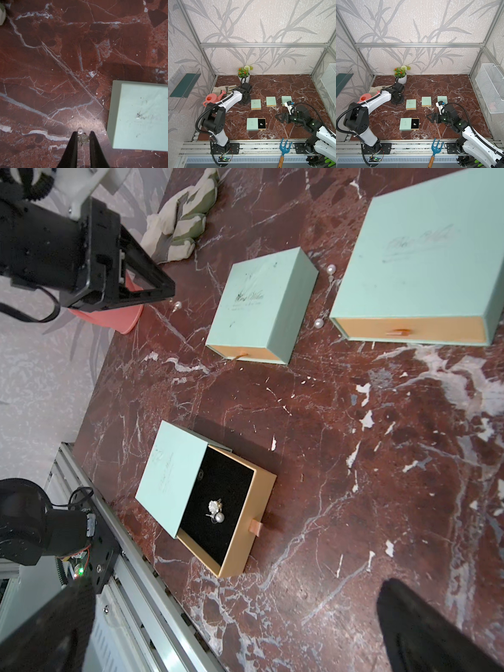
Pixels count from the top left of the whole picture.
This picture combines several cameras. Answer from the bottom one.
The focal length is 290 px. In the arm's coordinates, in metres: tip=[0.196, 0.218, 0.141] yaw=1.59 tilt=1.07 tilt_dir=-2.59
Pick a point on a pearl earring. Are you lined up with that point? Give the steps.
Pearl earring: pixel (216, 511)
Spot straight below the gripper: (376, 573)
Offset right in the image ≈ -0.124 m
Offset up in the image ≈ 0.042 m
Image right, in the arm's axes = (cos(yaw), sin(yaw)) = (cos(1.59), sin(1.59)) = (-0.019, 1.000)
Image up, in the arm's axes = (-sin(yaw), cos(yaw)) = (-1.000, -0.019)
Move = offset right × image right + offset up × image up = -0.124 × (-0.019, 1.000) + 0.042 × (-1.000, -0.019) = (-0.040, -0.125) m
New position = tip + move = (0.196, 0.218) + (-0.040, -0.125) = (0.156, 0.093) m
Distance to move = √((-0.040)² + (-0.125)²) = 0.131 m
Lined up (within 0.02 m)? 0.131 ≥ 0.02, so no
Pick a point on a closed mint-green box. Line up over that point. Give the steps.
Closed mint-green box: pixel (260, 301)
Spot straight below the gripper: (376, 573)
Offset right in the image ≈ -0.054 m
Offset up in the image ≈ 0.216 m
Image right, in the arm's axes = (cos(yaw), sin(yaw)) = (cos(1.59), sin(1.59)) = (-0.019, 1.000)
Image up, in the arm's axes = (-sin(yaw), cos(yaw)) = (-1.000, -0.019)
Move = offset right × image right + offset up × image up = -0.054 × (-0.019, 1.000) + 0.216 × (-1.000, -0.019) = (-0.215, -0.058) m
New position = tip + move = (0.196, 0.218) + (-0.215, -0.058) = (-0.019, 0.160) m
Distance to move = √((-0.215)² + (-0.058)²) = 0.223 m
Lined up before the move (within 0.02 m)? 0.223 ≥ 0.02, so no
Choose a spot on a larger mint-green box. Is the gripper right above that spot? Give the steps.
Larger mint-green box: pixel (432, 244)
Spot straight below the gripper: (376, 573)
Offset right in the image ≈ 0.076 m
Offset up in the image ≈ 0.174 m
Image right, in the arm's axes = (cos(yaw), sin(yaw)) = (cos(1.59), sin(1.59)) = (-0.019, 1.000)
Image up, in the arm's axes = (-sin(yaw), cos(yaw)) = (-1.000, -0.019)
Move = offset right × image right + offset up × image up = 0.076 × (-0.019, 1.000) + 0.174 × (-1.000, -0.019) = (-0.175, 0.073) m
New position = tip + move = (0.196, 0.218) + (-0.175, 0.073) = (0.021, 0.291) m
Distance to move = √((-0.175)² + 0.073²) = 0.190 m
Lined up (within 0.02 m)? 0.190 ≥ 0.02, so no
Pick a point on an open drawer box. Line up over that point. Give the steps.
Open drawer box: pixel (172, 474)
Spot straight below the gripper: (376, 573)
Offset right in the image ≈ -0.176 m
Offset up in the image ≈ 0.080 m
Image right, in the arm's axes = (cos(yaw), sin(yaw)) = (cos(1.59), sin(1.59)) = (-0.019, 1.000)
Image up, in the arm's axes = (-sin(yaw), cos(yaw)) = (-1.000, -0.019)
Move = offset right × image right + offset up × image up = -0.176 × (-0.019, 1.000) + 0.080 × (-1.000, -0.019) = (-0.077, -0.178) m
New position = tip + move = (0.196, 0.218) + (-0.077, -0.178) = (0.119, 0.040) m
Distance to move = √((-0.077)² + (-0.178)²) = 0.194 m
Lined up before the move (within 0.02 m)? 0.194 ≥ 0.02, so no
